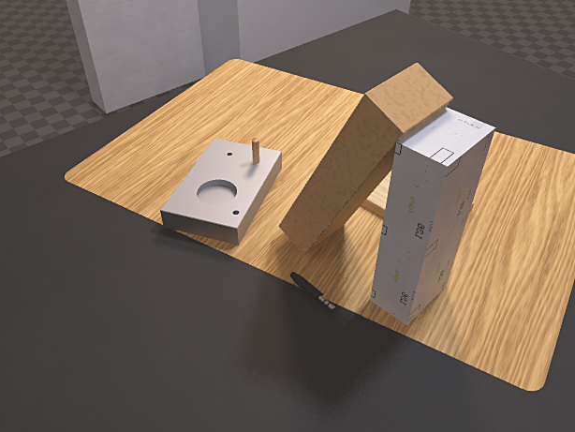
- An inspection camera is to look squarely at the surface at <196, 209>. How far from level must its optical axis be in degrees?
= 90
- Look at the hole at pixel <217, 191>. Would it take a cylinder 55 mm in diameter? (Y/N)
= N
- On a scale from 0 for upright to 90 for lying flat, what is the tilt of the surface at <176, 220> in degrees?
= 0
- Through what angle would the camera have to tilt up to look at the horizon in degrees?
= 42
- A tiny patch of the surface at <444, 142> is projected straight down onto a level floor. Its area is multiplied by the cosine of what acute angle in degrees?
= 0
